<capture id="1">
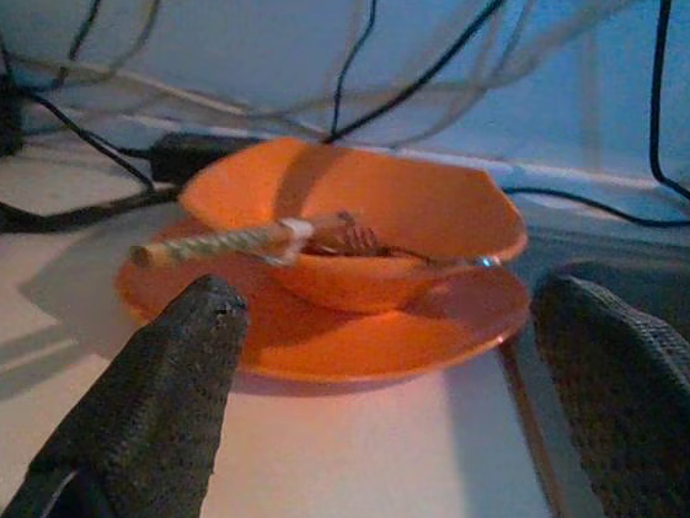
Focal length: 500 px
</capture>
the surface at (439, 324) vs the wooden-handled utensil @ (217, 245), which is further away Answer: the surface at (439, 324)
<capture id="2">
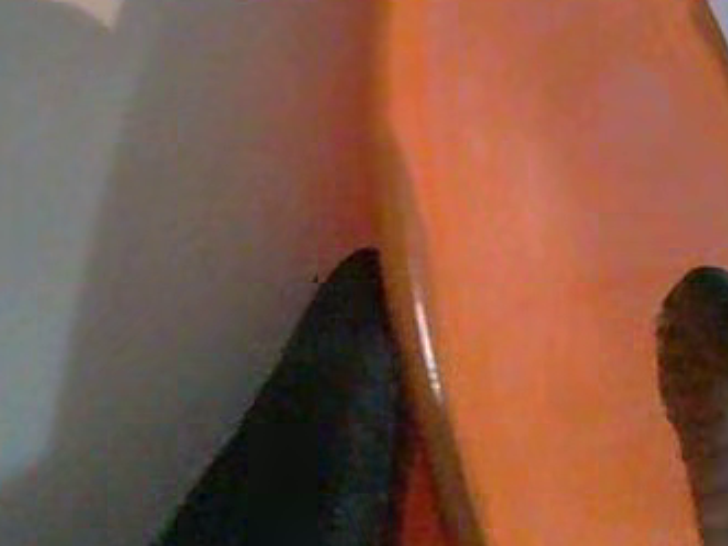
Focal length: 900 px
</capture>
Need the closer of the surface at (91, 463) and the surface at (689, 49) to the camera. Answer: the surface at (91, 463)
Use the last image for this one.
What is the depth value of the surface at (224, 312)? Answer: 9.9 cm
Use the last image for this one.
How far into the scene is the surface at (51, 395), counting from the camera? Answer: 8.6 cm
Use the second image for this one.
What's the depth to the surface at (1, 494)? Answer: 8.1 cm
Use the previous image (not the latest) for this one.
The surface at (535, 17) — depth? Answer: 39.5 cm
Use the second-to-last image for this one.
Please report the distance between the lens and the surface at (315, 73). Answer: 43.4 cm
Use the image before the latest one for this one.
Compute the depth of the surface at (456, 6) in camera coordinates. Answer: 39.3 cm
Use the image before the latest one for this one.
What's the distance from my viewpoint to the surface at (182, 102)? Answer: 46.0 cm
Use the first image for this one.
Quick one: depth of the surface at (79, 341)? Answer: 24.5 cm
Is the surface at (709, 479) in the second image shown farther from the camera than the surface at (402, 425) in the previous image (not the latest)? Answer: no
